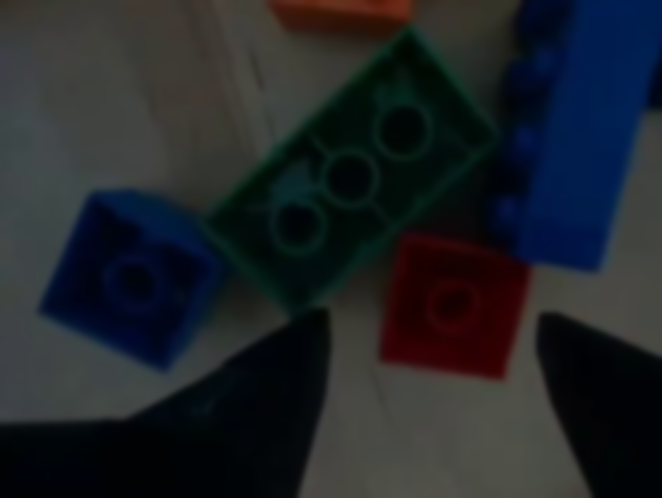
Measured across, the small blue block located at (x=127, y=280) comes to 3.4 cm.
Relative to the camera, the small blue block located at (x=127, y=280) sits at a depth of 10.6 cm.
